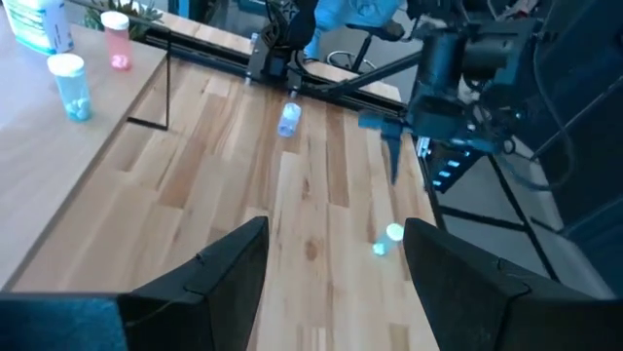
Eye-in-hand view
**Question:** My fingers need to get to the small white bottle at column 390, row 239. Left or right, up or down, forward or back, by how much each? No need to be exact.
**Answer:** 11 cm to the right; 20 cm down; 32 cm forward

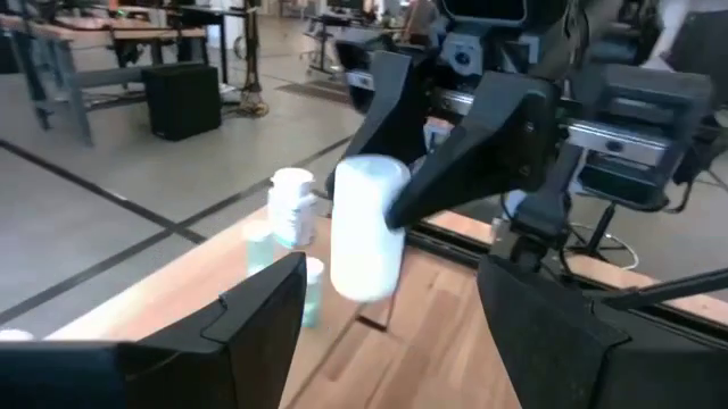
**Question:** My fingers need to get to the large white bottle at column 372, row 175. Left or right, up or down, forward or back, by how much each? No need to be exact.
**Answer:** 1 cm to the left; 2 cm up; 5 cm forward

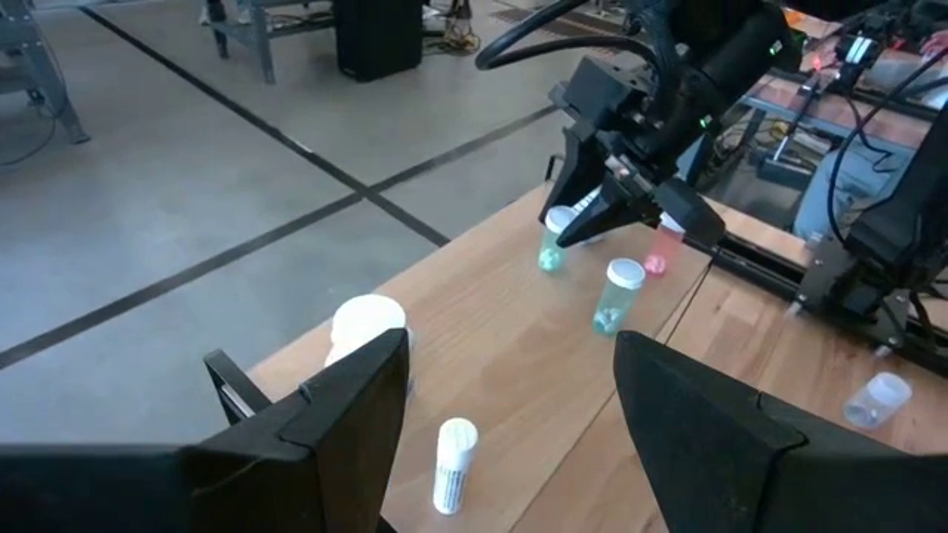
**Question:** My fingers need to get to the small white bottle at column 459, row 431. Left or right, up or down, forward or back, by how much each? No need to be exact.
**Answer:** 2 cm to the left; 9 cm down; 9 cm forward

